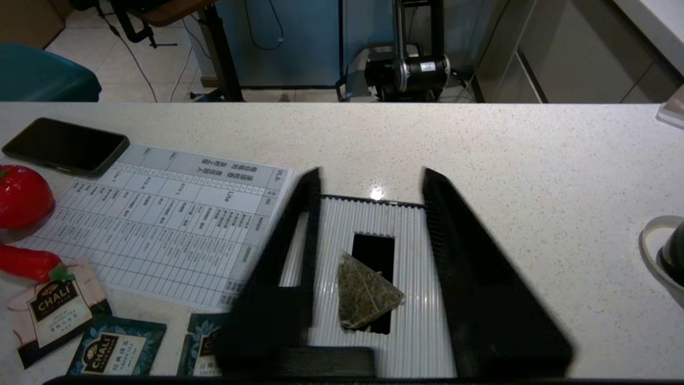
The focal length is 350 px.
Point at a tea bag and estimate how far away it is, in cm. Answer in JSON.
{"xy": [366, 294], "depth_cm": 23.2}
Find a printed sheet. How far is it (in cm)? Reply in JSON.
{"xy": [161, 214], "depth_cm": 45.6}
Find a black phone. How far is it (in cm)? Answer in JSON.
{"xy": [64, 145], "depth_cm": 51.3}
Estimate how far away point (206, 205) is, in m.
0.46
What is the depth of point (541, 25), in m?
1.17
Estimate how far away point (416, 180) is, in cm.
46.3
